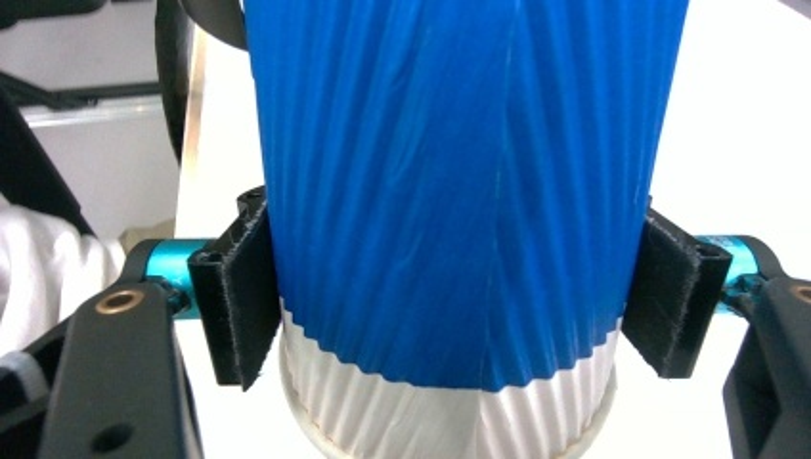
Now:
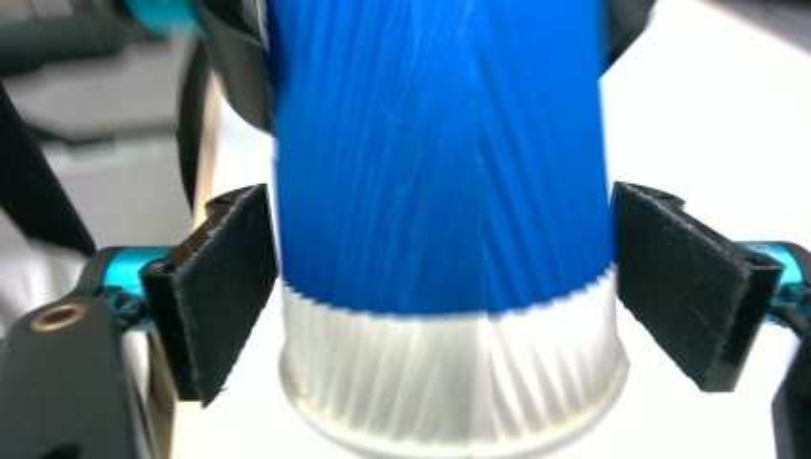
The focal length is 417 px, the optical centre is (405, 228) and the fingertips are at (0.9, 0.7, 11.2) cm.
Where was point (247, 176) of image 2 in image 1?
[233, 129]
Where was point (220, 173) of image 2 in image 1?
[205, 121]
